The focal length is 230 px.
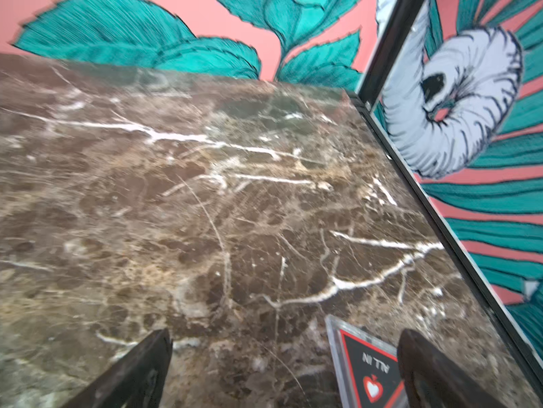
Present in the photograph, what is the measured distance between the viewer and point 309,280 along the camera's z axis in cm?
17.8

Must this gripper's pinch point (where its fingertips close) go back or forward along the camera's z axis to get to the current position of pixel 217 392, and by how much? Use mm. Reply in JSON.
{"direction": "forward", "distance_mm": 37}

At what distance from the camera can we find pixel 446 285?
7.53 inches

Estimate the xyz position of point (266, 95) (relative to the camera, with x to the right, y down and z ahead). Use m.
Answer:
(-0.006, -0.148, 0.342)

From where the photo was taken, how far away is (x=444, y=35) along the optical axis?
0.305 meters

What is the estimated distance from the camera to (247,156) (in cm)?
25.5

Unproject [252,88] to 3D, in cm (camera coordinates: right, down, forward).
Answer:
(-2.7, -16.1, 34.9)

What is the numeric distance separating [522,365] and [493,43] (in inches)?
11.81

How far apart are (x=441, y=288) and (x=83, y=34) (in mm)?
521

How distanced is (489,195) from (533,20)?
0.162 m

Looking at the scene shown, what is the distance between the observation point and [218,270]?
0.571ft

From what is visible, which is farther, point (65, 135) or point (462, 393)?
point (65, 135)

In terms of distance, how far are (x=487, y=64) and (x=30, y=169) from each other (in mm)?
470

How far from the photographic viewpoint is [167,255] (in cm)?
17.6

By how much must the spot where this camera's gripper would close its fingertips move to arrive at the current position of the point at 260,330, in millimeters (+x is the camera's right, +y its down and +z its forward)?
(-11, 26, 60)

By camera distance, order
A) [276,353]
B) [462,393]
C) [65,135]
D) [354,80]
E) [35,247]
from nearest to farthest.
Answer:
[462,393]
[276,353]
[35,247]
[65,135]
[354,80]

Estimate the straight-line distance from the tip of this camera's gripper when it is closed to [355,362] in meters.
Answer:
0.080

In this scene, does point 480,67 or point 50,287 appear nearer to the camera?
point 50,287

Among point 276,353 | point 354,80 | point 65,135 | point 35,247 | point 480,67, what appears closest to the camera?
point 276,353

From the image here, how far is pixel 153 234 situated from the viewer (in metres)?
0.185

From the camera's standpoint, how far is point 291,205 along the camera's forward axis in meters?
0.222

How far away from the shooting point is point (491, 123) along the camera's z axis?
0.820ft

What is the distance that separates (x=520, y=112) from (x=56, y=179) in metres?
0.442

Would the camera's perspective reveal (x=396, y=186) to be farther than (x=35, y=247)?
Yes

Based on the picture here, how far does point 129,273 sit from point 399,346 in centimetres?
16.9

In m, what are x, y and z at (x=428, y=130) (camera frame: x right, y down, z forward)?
(0.232, -0.101, 0.329)

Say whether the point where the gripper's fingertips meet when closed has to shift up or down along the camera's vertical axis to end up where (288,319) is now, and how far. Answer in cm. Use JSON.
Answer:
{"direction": "down", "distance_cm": 2.3}
